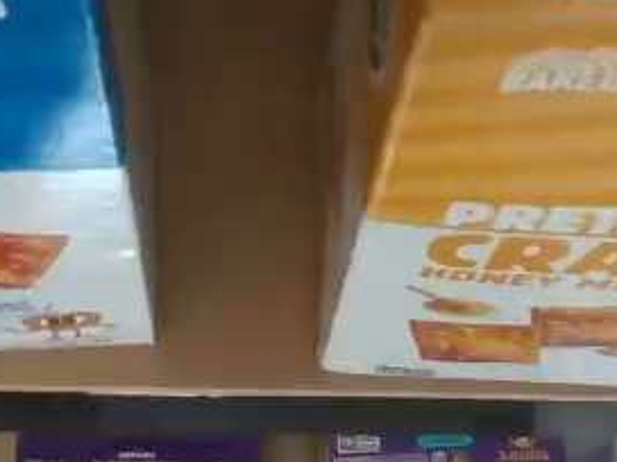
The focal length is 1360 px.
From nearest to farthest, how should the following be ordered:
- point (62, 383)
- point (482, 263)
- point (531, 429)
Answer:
1. point (482, 263)
2. point (62, 383)
3. point (531, 429)

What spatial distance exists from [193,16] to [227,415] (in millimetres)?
112

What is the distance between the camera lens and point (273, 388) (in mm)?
352

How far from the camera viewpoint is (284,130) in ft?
1.230

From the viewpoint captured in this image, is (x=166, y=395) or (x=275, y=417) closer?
(x=166, y=395)

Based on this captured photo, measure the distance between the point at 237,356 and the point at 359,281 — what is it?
0.097 meters

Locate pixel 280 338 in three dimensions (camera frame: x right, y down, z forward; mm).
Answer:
(-7, 28, 356)

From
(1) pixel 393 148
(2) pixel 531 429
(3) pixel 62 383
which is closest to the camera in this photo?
(1) pixel 393 148

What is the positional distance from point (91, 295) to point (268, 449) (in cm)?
71.7

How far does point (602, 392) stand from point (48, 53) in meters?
0.215

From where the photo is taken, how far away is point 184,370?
0.352 m

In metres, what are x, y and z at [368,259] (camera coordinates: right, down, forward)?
(0.011, 0.005, 0.250)

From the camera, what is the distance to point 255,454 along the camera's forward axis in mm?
802

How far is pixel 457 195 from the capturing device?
0.221m

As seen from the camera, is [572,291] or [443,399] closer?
[572,291]

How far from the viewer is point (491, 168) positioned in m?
0.211

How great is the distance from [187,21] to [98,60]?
20.1cm

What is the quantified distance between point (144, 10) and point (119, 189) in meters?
0.158

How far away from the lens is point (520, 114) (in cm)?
19.2

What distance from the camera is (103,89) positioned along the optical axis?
0.645 ft

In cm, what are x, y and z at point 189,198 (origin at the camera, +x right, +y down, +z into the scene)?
(-3.2, -0.9, 36.7)

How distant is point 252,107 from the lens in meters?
0.377

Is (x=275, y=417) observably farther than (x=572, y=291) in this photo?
Yes
